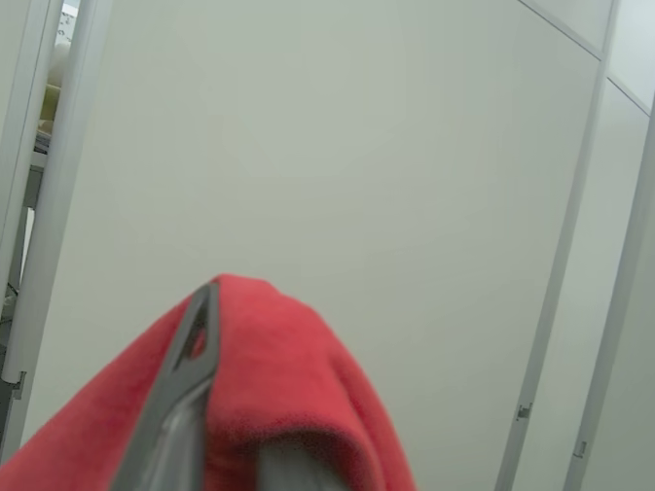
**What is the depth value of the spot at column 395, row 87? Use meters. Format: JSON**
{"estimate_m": 0.773}

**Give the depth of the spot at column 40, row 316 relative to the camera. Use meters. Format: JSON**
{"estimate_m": 0.489}

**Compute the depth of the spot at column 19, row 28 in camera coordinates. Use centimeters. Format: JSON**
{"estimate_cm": 44.4}

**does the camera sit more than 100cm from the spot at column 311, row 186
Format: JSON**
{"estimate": false}

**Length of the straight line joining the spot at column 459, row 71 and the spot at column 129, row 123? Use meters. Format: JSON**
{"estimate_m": 0.569}

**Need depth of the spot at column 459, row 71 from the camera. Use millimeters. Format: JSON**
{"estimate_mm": 858}

